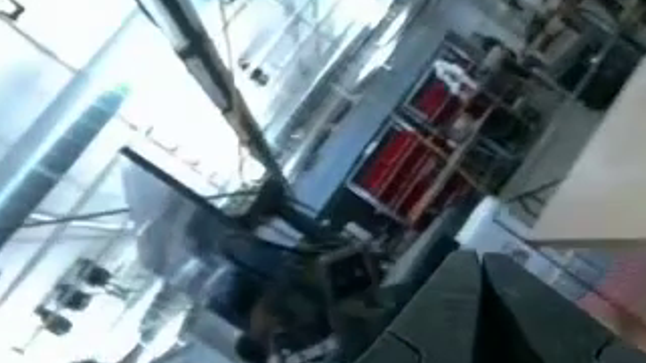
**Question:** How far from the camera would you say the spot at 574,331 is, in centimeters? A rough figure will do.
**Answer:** 7 cm.

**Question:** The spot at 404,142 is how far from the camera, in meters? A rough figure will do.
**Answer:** 4.11 m.

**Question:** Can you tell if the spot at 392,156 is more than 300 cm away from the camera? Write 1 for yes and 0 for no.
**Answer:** 1

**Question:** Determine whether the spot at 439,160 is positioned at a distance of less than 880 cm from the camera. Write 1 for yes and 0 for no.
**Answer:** 1

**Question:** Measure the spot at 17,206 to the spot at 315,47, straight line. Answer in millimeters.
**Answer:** 1684 mm.

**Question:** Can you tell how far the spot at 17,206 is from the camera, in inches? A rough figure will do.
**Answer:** 120 in.

